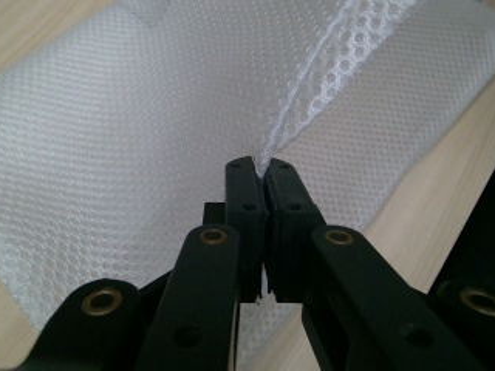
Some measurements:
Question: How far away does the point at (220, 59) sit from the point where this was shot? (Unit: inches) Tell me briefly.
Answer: Depth: 7.3 in.

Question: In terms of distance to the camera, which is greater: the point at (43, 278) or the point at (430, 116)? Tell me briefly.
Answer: The point at (430, 116).

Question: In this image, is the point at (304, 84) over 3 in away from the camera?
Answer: Yes.

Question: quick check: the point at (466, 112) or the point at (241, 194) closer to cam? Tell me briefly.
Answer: That's the point at (241, 194).

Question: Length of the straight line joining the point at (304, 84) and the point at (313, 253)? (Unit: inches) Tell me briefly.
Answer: Around 3.1 in, point to point.

